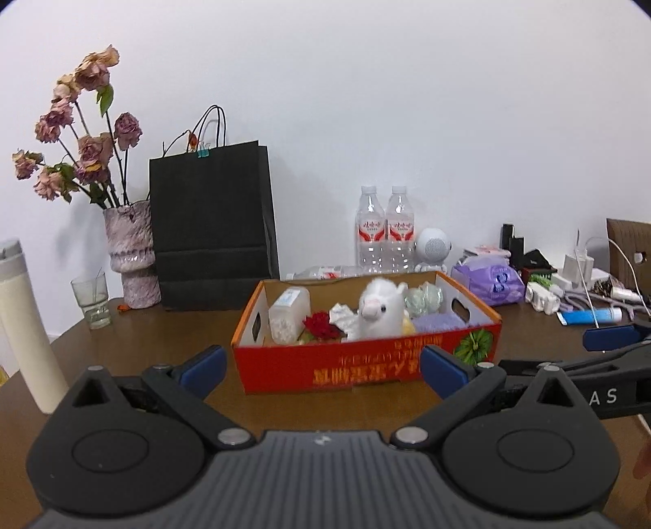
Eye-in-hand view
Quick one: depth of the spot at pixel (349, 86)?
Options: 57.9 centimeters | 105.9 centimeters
57.9 centimeters
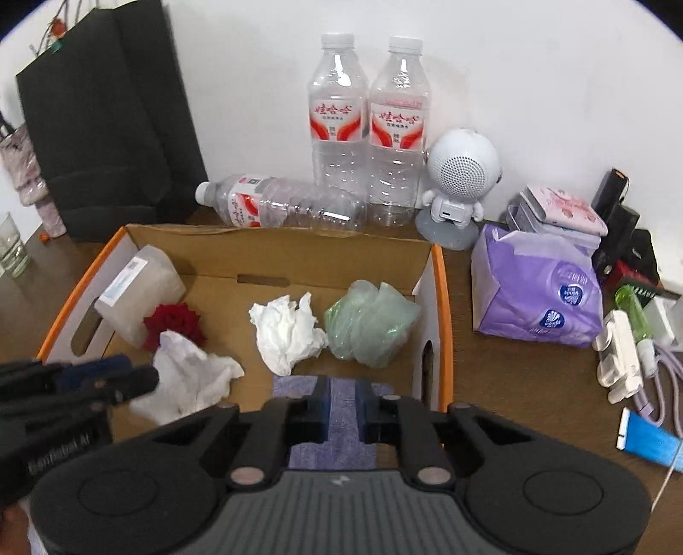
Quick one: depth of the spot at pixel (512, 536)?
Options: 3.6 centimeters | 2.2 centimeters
3.6 centimeters
